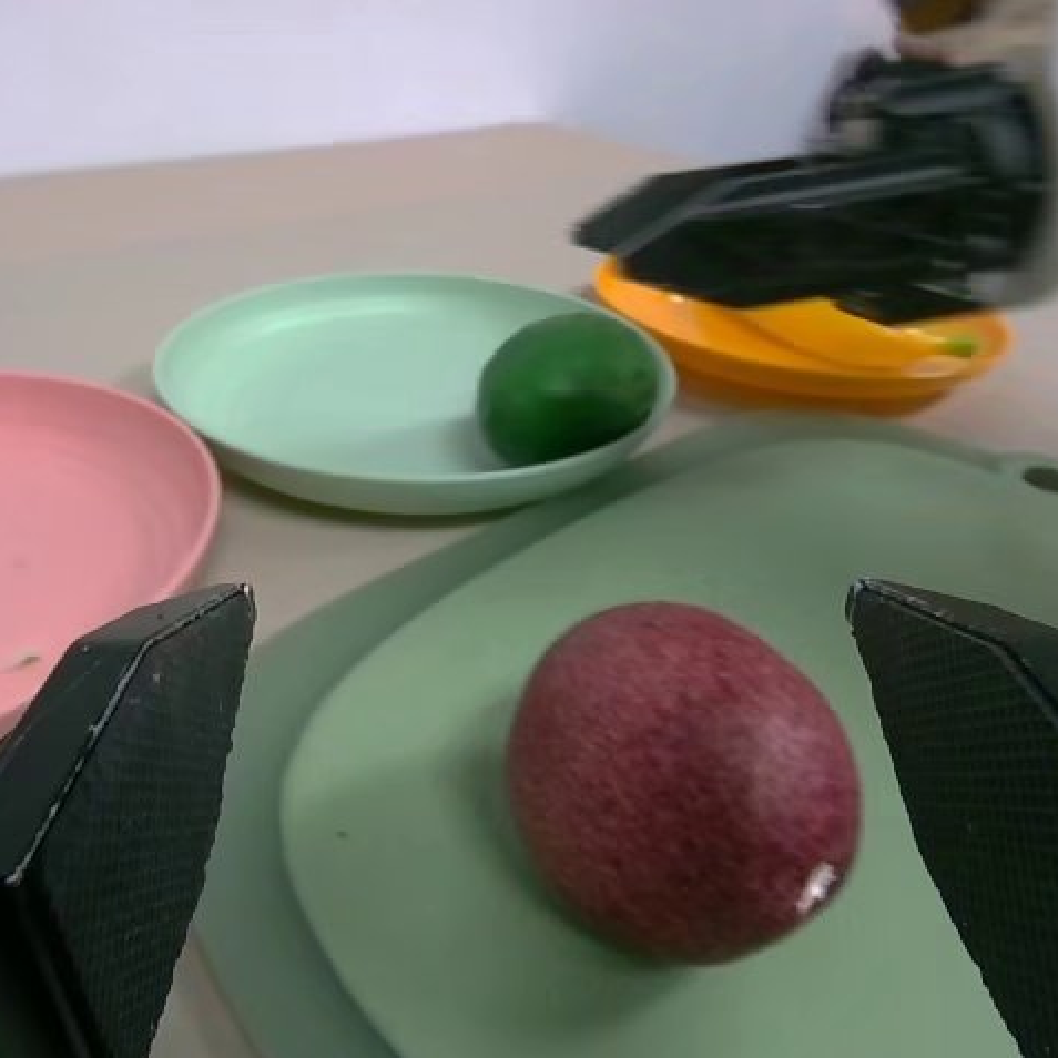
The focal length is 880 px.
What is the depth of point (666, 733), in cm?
13.4
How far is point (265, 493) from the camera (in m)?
0.282
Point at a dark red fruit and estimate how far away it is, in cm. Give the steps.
Location: (684, 777)
Endpoints: (547, 652), (811, 915)
Apparent span = √((811 - 547)² + (915 - 652)²) = 373 px
True span ≈ 5.7 cm
Depth = focal length × true span / apparent span = 880 × 5.7 / 373 = 13.4 cm
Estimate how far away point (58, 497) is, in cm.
27.4
